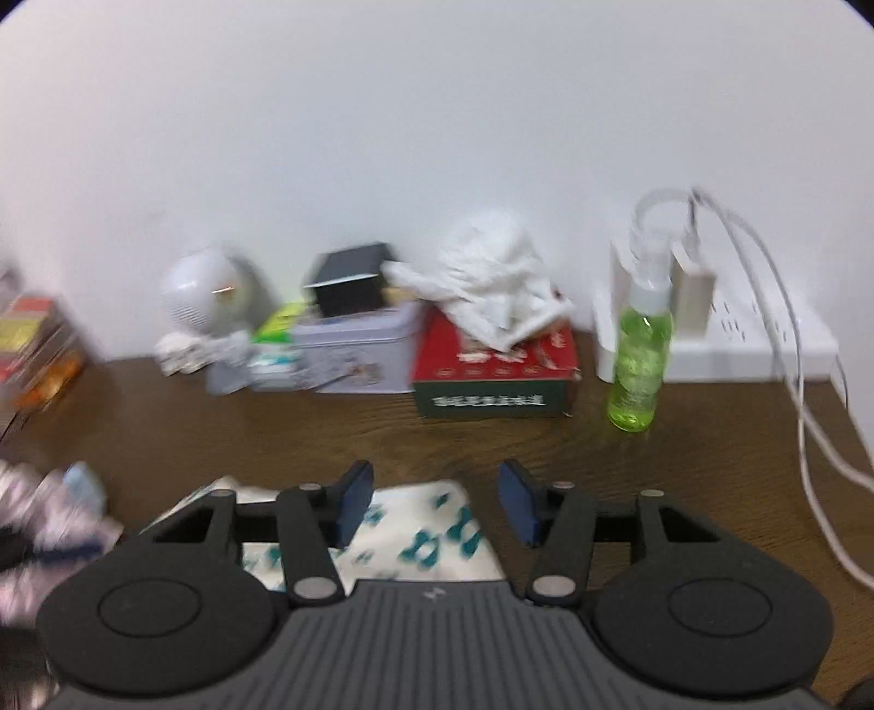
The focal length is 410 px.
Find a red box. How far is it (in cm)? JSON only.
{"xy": [492, 372], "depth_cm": 24.8}
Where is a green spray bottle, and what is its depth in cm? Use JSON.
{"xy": [639, 361], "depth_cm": 20.6}
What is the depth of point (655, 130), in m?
0.197
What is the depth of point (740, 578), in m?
0.048
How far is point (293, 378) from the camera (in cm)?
32.6
